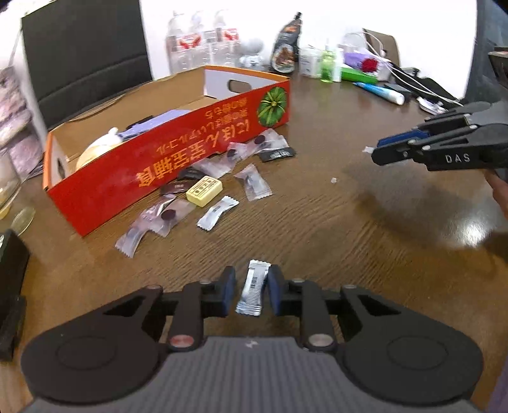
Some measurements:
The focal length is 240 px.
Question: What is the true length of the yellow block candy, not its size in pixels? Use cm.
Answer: 3.4

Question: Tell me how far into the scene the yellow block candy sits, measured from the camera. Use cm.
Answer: 22.3

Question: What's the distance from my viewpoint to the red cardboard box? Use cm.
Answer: 18.7

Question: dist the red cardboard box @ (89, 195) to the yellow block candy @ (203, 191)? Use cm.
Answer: 11.5

